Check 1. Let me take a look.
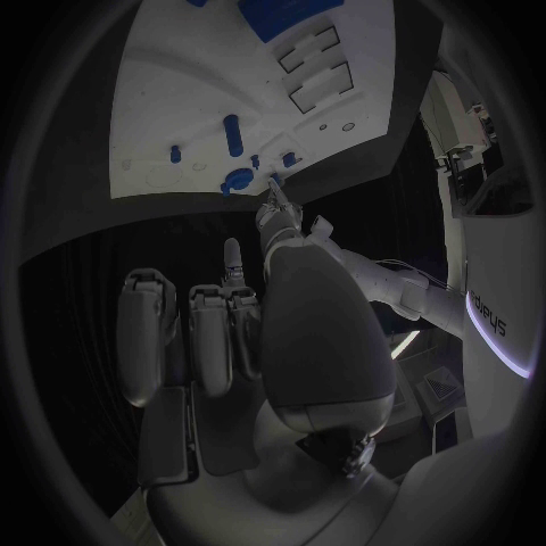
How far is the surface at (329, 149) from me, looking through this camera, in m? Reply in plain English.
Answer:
Close to 0.275 m.
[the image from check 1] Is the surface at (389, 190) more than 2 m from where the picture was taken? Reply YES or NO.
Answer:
NO.
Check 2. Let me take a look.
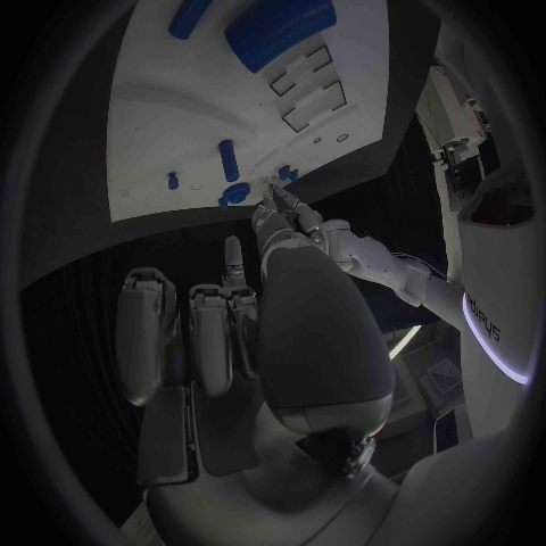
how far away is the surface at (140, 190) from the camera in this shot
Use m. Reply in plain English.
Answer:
Looks like 0.158 m.
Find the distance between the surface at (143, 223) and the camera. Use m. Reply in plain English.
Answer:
The camera is 0.254 m from the surface at (143, 223).
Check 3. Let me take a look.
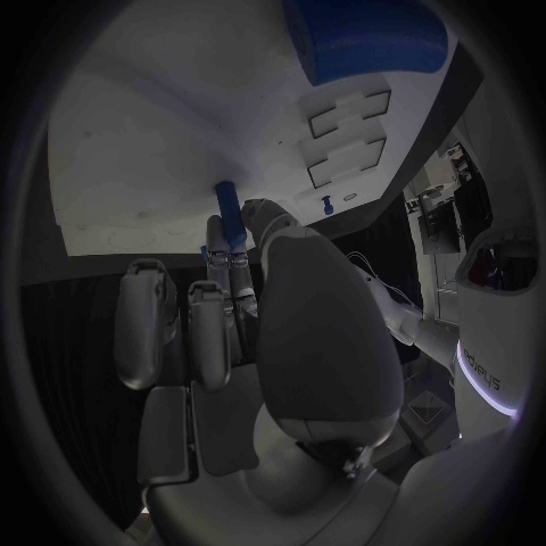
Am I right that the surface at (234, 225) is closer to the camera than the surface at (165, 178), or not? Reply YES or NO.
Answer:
NO.
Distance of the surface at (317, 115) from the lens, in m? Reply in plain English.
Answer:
Somewhere near 0.070 m.
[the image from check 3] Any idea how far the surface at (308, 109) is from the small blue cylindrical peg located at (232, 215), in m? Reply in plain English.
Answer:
About 0.081 m apart.
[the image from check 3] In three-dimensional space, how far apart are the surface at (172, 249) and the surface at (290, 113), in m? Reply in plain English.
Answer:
That's roughly 0.247 m.
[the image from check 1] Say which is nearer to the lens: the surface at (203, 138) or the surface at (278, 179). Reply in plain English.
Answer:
The surface at (203, 138), by the look of it.
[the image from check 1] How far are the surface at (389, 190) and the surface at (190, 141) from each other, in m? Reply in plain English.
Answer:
Roughly 1.500 m in a straight line.
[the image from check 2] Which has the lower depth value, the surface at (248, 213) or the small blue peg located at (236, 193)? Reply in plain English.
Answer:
The small blue peg located at (236, 193) is the nearer one.
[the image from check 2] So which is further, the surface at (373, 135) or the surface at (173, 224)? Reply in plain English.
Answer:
The farther one is the surface at (173, 224).
